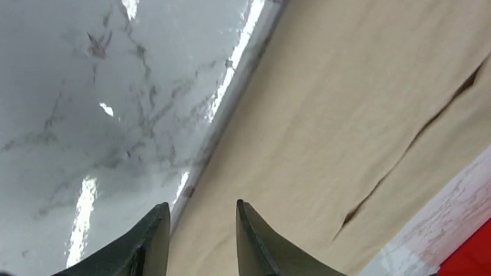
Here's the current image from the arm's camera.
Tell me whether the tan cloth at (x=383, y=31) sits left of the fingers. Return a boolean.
False
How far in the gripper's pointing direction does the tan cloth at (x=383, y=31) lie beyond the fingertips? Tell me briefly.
6.6 centimeters forward.
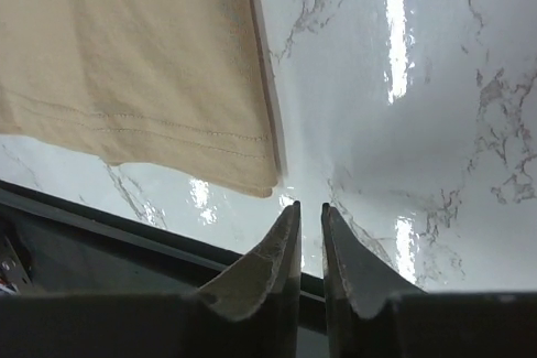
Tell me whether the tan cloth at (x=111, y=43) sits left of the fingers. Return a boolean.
True
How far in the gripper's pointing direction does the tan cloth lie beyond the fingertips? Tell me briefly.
8.0 centimeters forward.
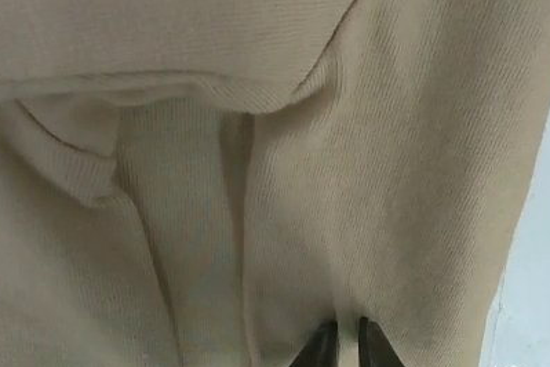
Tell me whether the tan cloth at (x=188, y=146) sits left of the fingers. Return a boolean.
True
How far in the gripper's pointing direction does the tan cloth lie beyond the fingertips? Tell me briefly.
1.4 centimeters forward.
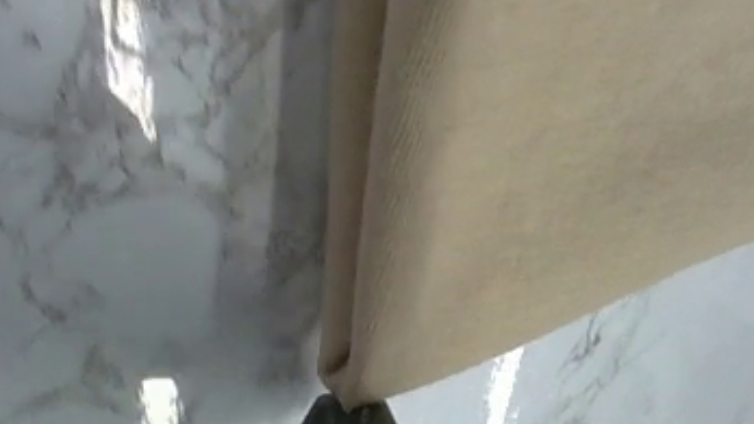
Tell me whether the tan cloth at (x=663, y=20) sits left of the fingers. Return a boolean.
False
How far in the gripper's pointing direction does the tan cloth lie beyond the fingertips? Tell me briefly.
3.9 centimeters forward.
